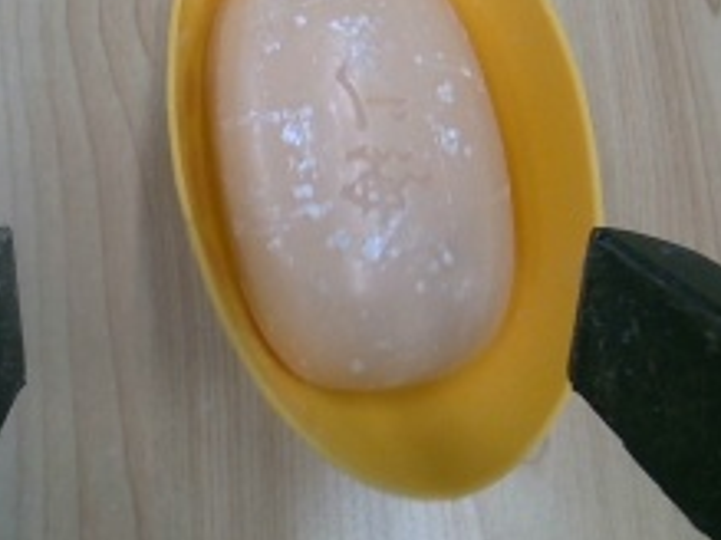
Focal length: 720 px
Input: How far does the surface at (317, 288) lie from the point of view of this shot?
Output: 13.8 centimetres.
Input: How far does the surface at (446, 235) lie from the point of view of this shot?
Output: 14.3 centimetres.
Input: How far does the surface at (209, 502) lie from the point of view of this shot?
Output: 17.2 centimetres.
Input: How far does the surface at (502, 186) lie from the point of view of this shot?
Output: 15.1 centimetres.
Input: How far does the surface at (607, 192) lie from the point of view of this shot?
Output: 19.6 centimetres.
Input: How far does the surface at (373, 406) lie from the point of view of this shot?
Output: 14.5 centimetres.
